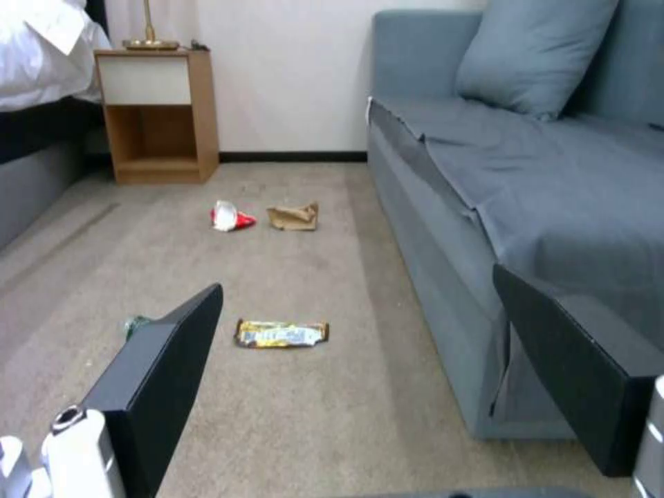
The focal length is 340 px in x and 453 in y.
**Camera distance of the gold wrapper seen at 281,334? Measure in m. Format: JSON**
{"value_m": 0.8}

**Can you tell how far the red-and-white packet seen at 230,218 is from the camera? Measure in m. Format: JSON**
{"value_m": 1.2}

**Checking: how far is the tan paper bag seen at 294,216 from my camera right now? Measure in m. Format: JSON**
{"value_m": 1.2}

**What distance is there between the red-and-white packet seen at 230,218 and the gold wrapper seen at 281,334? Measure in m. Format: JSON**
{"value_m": 0.5}

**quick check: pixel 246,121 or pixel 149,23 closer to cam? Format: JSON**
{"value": "pixel 149,23"}

